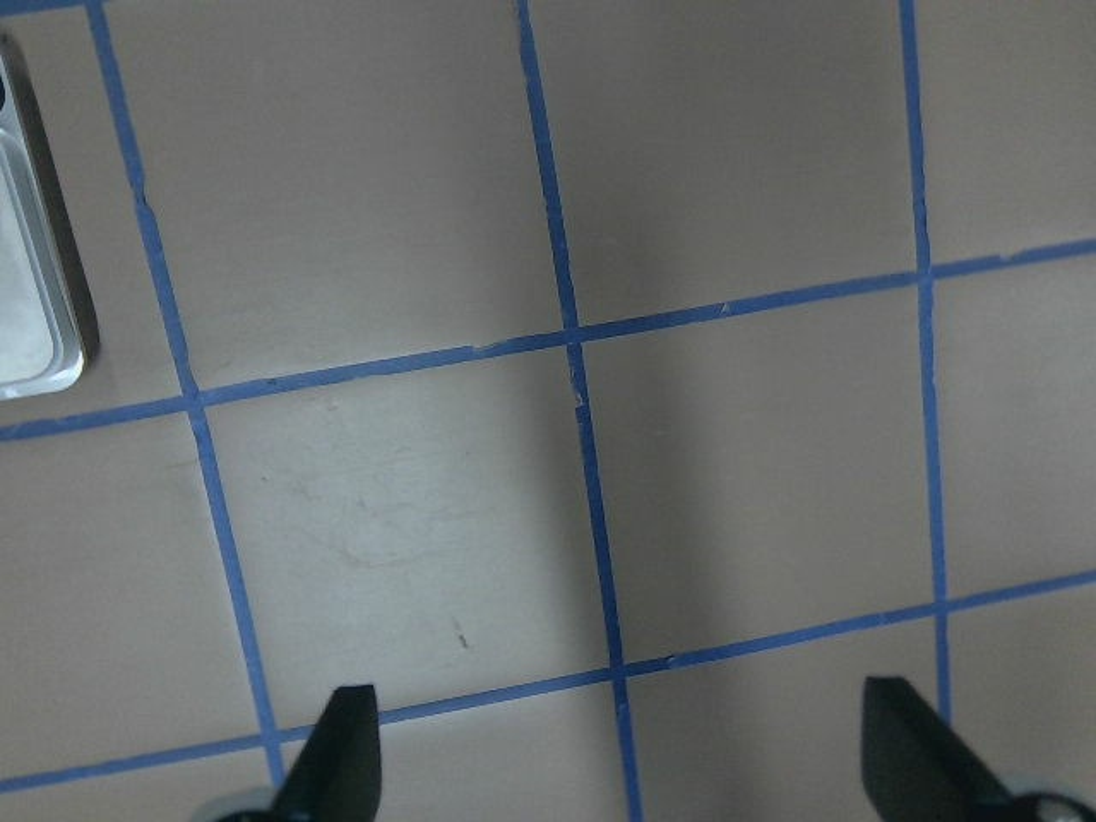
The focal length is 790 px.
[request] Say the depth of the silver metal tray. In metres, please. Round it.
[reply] Roughly 0.44 m from the viewpoint.
